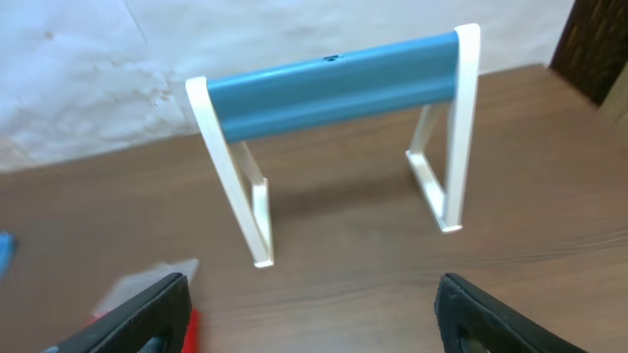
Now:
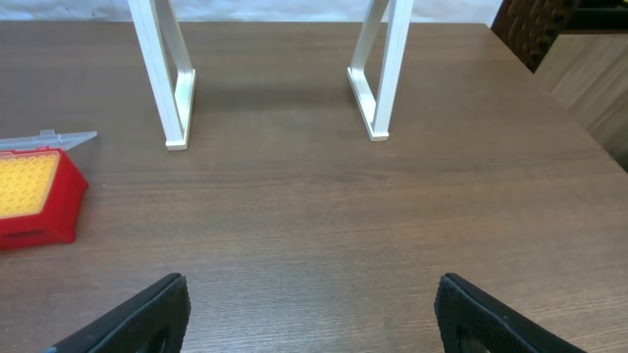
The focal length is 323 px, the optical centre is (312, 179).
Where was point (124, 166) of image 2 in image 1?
[224, 291]
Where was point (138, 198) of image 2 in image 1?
[242, 324]
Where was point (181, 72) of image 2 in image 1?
[254, 186]
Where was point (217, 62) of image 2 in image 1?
[283, 164]
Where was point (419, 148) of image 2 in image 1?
[494, 236]
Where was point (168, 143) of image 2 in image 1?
[257, 265]
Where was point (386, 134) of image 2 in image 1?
[458, 227]
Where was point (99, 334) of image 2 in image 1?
on the gripper
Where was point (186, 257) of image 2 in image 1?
out of view
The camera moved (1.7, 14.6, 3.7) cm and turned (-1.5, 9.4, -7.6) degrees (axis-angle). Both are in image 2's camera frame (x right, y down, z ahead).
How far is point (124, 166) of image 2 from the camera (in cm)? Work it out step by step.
In image 1: (224, 291)
Lens distortion: small
With the camera's turn undone = (224, 291) rotated by (1.5, -9.4, 7.6) degrees = (150, 272)
Disparity in y = 272 - 166 = 106 px
Pixels from centre = 272 - 179 = 93 px
Depth = (focal length * move down - pixels from centre * move ahead) / disparity = (323 * 14.6 - 93 * 3.7) / 106 = (4715.8 - 344.1) / 106 = 4371.7 / 106 = 41.2 cm
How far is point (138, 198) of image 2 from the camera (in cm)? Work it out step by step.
In image 1: (242, 324)
Lens distortion: small
With the camera's turn undone = (242, 324) rotated by (1.5, -9.4, 7.6) degrees = (166, 307)
Disparity in y = 307 - 198 = 109 px
Pixels from centre = 307 - 179 = 128 px
Depth = (focal length * move down - pixels from centre * move ahead) / disparity = (323 * 14.6 - 128 * 3.7) / 109 = (4715.8 - 473.6) / 109 = 4242.2 / 109 = 38.9 cm
